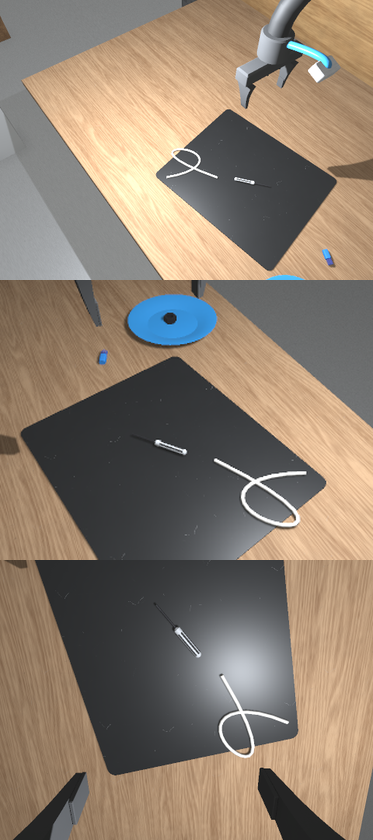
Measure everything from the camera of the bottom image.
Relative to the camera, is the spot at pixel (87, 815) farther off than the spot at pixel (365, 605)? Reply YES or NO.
YES.
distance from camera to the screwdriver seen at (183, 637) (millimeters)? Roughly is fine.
431
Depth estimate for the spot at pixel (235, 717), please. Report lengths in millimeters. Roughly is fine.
492
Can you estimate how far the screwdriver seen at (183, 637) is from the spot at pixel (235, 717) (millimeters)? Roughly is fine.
164
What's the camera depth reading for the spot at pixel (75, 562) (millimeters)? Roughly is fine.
396
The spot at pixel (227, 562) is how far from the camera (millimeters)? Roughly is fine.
412
